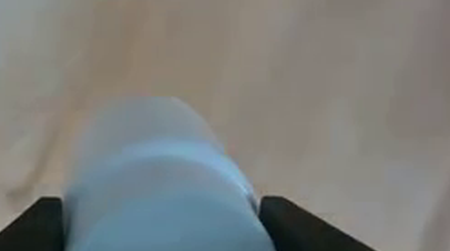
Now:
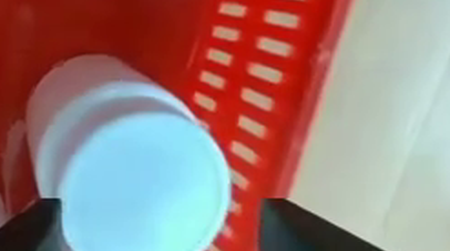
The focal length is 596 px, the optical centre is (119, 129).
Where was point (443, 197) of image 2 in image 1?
out of view
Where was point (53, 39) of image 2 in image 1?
out of view
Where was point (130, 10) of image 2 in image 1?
out of view
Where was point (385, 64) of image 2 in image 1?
out of view
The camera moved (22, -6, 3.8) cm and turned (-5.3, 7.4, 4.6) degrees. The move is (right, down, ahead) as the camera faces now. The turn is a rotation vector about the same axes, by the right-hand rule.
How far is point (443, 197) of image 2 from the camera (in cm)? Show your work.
Same point in image 1: out of view, so can't triangulate
Depth by eye ~ 22.3 cm
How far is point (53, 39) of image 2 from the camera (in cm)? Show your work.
Same point in image 1: out of view, so can't triangulate
Depth by eye ~ 17.6 cm
